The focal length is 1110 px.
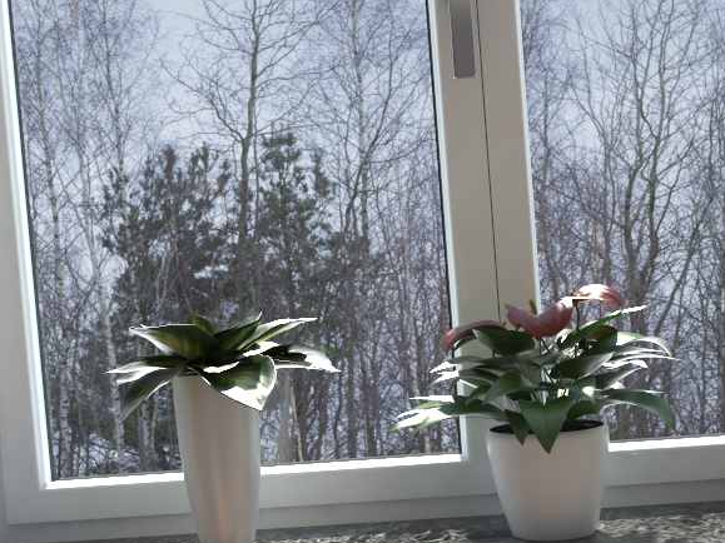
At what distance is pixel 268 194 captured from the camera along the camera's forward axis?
5.23ft

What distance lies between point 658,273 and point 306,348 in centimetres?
51

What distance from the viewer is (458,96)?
1544 mm

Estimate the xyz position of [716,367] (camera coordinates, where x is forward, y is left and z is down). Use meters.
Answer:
(1.56, -0.49, 0.13)

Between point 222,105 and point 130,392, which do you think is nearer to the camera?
point 130,392

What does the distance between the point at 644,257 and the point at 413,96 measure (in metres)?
0.39

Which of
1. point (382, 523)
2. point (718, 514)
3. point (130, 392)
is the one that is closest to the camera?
point (130, 392)

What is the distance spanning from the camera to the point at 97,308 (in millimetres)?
1600

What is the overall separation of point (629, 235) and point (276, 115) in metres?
0.52

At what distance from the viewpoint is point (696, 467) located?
1516 millimetres

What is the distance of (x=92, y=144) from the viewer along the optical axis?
5.27 ft

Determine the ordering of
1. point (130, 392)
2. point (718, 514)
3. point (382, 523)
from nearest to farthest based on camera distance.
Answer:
point (130, 392) < point (718, 514) < point (382, 523)

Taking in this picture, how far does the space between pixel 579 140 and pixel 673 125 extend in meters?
0.13

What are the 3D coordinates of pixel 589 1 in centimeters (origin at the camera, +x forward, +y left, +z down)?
(158, -31, -37)

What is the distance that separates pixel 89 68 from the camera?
1.61 m

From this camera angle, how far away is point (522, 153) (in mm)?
1539

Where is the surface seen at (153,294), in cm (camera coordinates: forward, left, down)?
(160, 30, 3)

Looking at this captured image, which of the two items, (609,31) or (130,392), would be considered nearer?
(130,392)

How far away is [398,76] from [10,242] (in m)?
0.60

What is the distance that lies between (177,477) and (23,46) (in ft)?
2.17

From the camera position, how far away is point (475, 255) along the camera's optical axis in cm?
154

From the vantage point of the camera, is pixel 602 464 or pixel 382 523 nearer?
pixel 602 464

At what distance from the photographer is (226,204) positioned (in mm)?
1595
